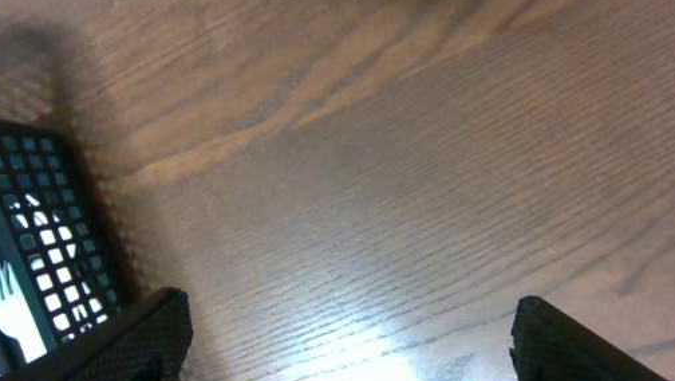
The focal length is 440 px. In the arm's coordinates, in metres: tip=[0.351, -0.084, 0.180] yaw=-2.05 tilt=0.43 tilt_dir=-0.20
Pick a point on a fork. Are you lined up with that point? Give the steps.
Fork: at (8, 305)
Where the gripper would land: (385, 217)
Offset right in the picture ≈ -0.263 m
Offset up in the picture ≈ -0.068 m
Picture right, in the arm's axes = (cos(yaw), sin(yaw)) = (cos(-2.05), sin(-2.05)) = (-0.461, -0.887)
Picture up, in the arm's axes = (-sin(yaw), cos(yaw)) = (0.887, -0.461)
Move = offset right · picture right + offset up · picture up = -0.263 · (-0.461, -0.887) + (-0.068) · (0.887, -0.461) = (0.061, 0.265) m
Target = tip + move = (0.351, -0.084) + (0.061, 0.265) = (0.412, 0.181) m
Length of the move = √(0.061² + 0.265²) = 0.272 m
Lined up (within 0.02 m)? 0.272 ≥ 0.02, so no
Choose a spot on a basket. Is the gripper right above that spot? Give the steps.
Basket: at (8, 208)
Where the gripper would land: (385, 217)
Offset right in the picture ≈ -0.198 m
Offset up in the picture ≈ 0.009 m
Picture right, in the arm's axes = (cos(yaw), sin(yaw)) = (cos(-2.05), sin(-2.05)) = (-0.461, -0.887)
Picture up, in the arm's axes = (-sin(yaw), cos(yaw)) = (0.887, -0.461)
Move = offset right · picture right + offset up · picture up = -0.198 · (-0.461, -0.887) + 0.009 · (0.887, -0.461) = (0.099, 0.171) m
Target = tip + move = (0.351, -0.084) + (0.099, 0.171) = (0.450, 0.087) m
Length of the move = √(0.099² + 0.171²) = 0.198 m
Lined up (within 0.02 m)? 0.198 ≥ 0.02, so no
